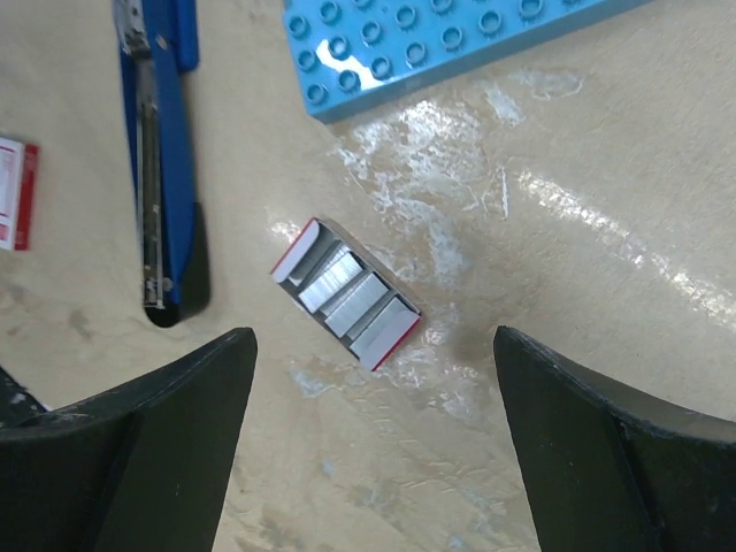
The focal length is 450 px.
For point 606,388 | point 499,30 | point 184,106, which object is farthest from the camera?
point 184,106

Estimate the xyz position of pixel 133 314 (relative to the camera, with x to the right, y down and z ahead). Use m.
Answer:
(-0.148, 0.019, 0.274)

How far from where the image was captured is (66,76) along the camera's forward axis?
272mm

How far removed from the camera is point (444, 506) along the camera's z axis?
228 millimetres

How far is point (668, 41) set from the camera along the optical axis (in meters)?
0.182

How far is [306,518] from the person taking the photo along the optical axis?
0.829 feet

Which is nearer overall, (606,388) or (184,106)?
(606,388)

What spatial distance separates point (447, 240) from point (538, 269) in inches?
1.71

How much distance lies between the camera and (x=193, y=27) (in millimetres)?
240

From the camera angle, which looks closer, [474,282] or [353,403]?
[474,282]

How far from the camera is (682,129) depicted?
0.183 metres

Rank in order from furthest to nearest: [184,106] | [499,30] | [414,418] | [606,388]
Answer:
[184,106] > [414,418] > [499,30] > [606,388]

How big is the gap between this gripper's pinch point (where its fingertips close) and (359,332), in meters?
0.075

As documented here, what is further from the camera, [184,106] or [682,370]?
[184,106]

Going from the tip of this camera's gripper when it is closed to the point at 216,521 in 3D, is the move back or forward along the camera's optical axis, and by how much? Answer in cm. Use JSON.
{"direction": "back", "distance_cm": 3.3}

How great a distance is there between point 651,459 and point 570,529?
0.037m

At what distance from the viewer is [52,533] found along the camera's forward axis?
0.201ft

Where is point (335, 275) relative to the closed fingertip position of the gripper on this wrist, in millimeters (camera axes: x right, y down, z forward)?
(-19, -22, 74)

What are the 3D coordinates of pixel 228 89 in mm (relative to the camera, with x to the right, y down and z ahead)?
(-80, -104, 241)

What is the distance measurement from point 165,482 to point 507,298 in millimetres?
163

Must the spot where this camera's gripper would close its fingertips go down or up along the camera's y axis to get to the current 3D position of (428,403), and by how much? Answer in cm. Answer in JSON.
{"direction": "down", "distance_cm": 4.2}

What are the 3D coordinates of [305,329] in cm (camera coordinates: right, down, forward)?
(-3.8, 2.5, 24.1)

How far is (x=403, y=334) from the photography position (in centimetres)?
21.9

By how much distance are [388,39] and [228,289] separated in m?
0.152

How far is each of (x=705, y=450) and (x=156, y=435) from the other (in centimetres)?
8.6

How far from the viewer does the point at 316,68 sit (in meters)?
0.205
